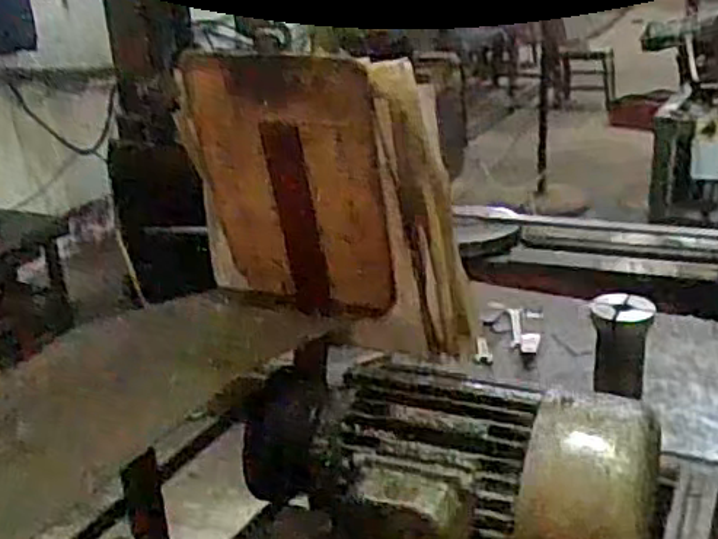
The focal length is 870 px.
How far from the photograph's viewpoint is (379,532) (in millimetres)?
704

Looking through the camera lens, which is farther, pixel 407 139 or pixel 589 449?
pixel 407 139

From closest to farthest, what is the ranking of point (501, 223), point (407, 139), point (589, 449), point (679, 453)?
1. point (589, 449)
2. point (407, 139)
3. point (679, 453)
4. point (501, 223)

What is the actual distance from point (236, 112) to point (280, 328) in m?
0.241

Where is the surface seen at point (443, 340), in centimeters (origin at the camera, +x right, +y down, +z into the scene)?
(8.6, 7.2, 88.2)

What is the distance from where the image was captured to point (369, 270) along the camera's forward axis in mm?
913

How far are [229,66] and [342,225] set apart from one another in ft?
0.646

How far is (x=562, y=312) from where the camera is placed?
3.874 ft

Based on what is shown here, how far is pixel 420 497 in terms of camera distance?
0.641 m

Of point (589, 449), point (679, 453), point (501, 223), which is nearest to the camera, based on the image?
point (589, 449)

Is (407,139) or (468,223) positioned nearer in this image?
(407,139)

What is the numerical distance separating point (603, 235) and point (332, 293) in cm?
62.9

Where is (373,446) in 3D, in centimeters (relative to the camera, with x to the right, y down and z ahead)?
(1.2, 14.5, 71.1)

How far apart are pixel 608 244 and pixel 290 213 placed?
0.661 m

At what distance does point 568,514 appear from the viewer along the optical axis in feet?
2.147

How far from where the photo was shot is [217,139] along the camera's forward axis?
88.1cm

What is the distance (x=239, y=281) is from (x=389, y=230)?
0.741 ft

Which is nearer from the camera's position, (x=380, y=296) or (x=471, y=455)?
(x=471, y=455)

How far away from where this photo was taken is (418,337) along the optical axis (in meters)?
0.934

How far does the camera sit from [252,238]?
3.195 feet

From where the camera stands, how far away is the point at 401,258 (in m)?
0.873

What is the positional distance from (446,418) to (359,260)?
24.3 cm

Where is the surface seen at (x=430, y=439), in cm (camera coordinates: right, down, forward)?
(5.8, 13.9, 70.9)
